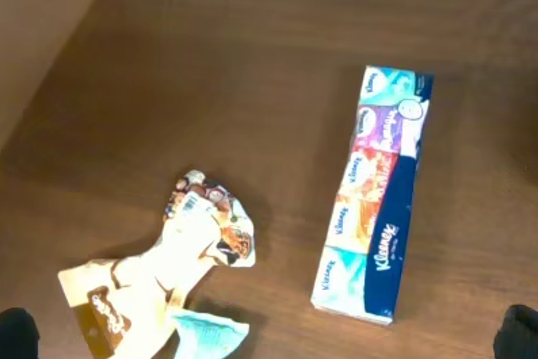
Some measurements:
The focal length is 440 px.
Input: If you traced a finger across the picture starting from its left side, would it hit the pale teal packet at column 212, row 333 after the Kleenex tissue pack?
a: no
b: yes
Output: a
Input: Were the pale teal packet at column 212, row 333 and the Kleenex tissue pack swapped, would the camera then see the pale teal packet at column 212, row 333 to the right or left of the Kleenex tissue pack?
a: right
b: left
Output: a
